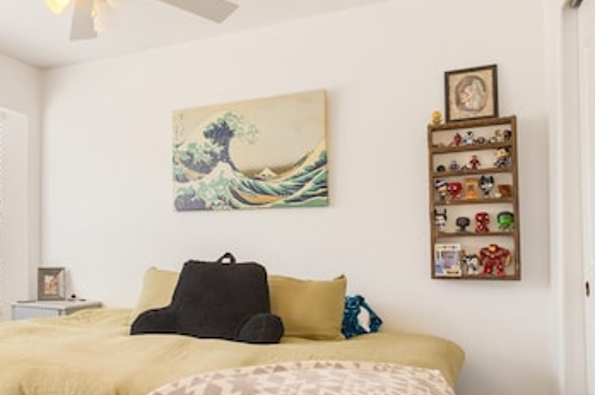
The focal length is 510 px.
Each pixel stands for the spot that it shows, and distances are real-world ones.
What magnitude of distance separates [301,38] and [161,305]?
6.18ft

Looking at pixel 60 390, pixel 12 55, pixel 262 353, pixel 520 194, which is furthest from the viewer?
pixel 12 55

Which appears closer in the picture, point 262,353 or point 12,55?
point 262,353

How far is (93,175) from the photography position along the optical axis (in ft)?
12.3

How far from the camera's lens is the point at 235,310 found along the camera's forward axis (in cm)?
261

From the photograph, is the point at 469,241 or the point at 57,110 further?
the point at 57,110

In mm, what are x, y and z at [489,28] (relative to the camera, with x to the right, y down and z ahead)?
(991, -896, 3066)

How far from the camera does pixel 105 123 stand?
3.77 metres

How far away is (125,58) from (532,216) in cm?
287

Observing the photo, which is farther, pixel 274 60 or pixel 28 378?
pixel 274 60

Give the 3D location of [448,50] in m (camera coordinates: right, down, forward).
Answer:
(0.80, -0.80, 3.11)

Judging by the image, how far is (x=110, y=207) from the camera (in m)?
3.68

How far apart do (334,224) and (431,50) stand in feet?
3.66

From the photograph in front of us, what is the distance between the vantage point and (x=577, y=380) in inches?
91.3

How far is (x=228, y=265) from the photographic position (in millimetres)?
2793

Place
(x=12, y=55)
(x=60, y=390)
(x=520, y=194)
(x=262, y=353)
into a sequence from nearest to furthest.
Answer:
1. (x=60, y=390)
2. (x=262, y=353)
3. (x=520, y=194)
4. (x=12, y=55)

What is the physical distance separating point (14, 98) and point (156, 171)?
133cm

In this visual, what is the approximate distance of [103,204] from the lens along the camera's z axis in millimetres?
3707

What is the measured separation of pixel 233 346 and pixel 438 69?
1.93 metres

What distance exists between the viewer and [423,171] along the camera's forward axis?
121 inches

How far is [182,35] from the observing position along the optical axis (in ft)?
11.3

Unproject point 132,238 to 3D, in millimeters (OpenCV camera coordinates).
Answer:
(-1230, 303, 3597)

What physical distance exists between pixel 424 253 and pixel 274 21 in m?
1.72
